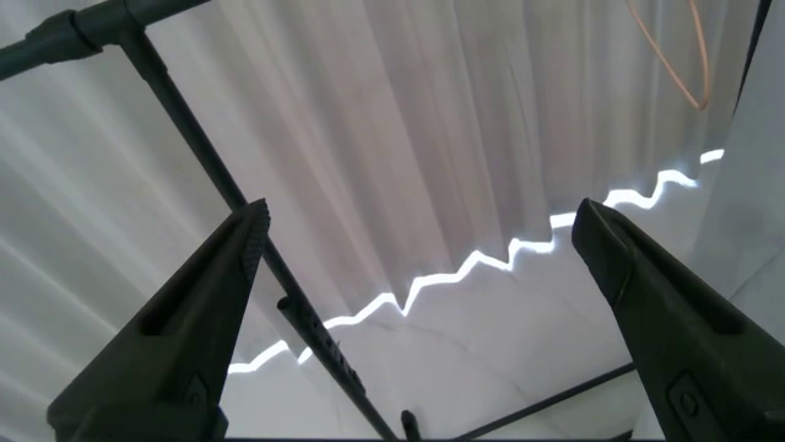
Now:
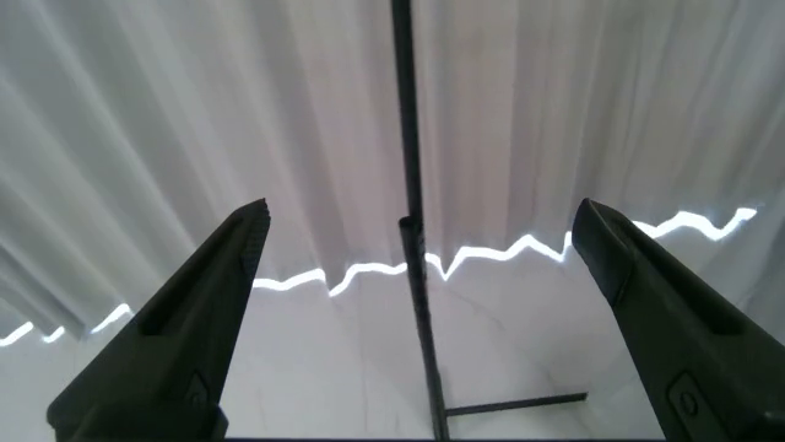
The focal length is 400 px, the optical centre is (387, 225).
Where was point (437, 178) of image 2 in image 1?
[365, 224]
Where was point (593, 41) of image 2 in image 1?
[465, 65]
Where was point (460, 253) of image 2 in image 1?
[415, 285]
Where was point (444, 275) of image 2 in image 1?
[403, 311]
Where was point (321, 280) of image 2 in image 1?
[287, 350]
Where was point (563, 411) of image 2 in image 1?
[540, 421]
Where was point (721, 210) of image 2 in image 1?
[644, 181]
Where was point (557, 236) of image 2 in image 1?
[500, 247]
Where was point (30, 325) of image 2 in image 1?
out of view
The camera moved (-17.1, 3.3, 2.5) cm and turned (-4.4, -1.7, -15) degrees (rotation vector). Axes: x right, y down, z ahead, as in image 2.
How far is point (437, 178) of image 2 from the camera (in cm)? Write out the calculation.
Match in image 1: (365, 224)
Lens distortion: small
Corrected for the turn = (365, 224) rotated by (4.4, 1.7, 15) degrees = (382, 189)
Shift in x = 382 - 437 = -55 px
Pixels from centre = 382 - 387 = -5 px
Depth = (focal length * move right - pixels from centre * move ahead) / shift = (400 * (-17.1) - (-5) * 2.5) / (-55) = (-6840 - (-12.5)) / (-55) = -6827.5 / (-55) = 124.1 cm
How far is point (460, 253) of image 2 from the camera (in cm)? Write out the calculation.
Match in image 1: (415, 285)
Lens distortion: small
Corrected for the turn = (415, 285) rotated by (4.4, 1.7, 15) degrees = (414, 261)
Shift in x = 414 - 460 = -46 px
Pixels from centre = 414 - 387 = 27 px
Depth = (focal length * move right - pixels from centre * move ahead) / shift = (400 * (-17.1) - 27 * 2.5) / (-46) = (-6840 - 67.5) / (-46) = -6907.5 / (-46) = 150.2 cm
